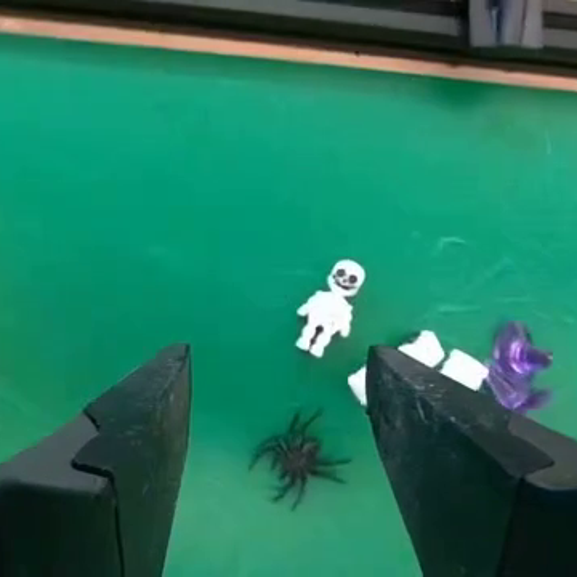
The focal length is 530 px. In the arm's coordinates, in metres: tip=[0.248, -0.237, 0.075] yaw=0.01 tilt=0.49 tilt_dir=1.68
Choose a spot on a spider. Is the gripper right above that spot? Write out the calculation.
Spider: pixel (294, 447)
Spot straight below the gripper: (283, 364)
Error right in the image ≈ 0.004 m
Error up in the image ≈ -0.029 m
Image right, in the arm's axes = (cos(yaw), sin(yaw)) = (cos(0.01), sin(0.01)) = (1.000, 0.010)
Image up, in the arm's axes = (-sin(yaw), cos(yaw)) = (-0.010, 1.000)
Move = error right × image right + error up × image up = 0.004 × (1.000, 0.010) + (-0.029) × (-0.010, 1.000) = (0.004, -0.029) m
New position = tip + move = (0.248, -0.237) + (0.004, -0.029) = (0.252, -0.266) m
Length of the move = √(0.004² + (-0.029)²) = 0.029 m
Lined up (within 0.02 m)? 0.029 ≥ 0.02, so no
